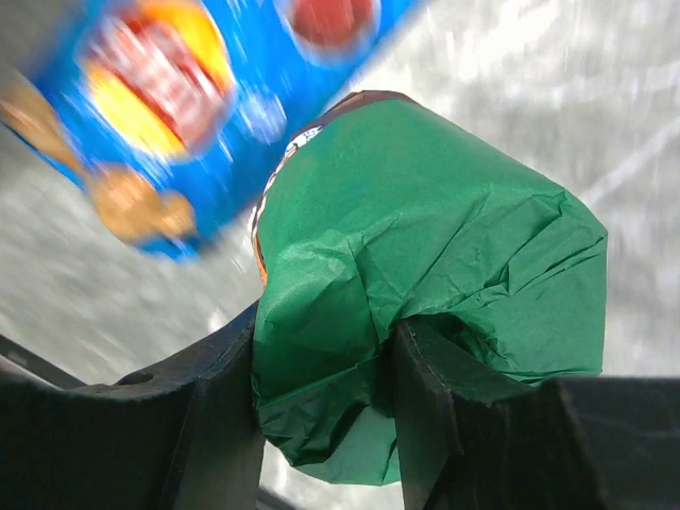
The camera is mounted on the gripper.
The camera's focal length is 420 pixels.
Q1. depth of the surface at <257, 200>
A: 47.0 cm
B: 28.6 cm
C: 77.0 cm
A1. B

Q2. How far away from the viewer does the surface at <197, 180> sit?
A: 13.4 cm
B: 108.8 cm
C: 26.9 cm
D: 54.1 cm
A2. C

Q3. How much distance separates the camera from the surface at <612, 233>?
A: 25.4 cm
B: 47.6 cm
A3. A

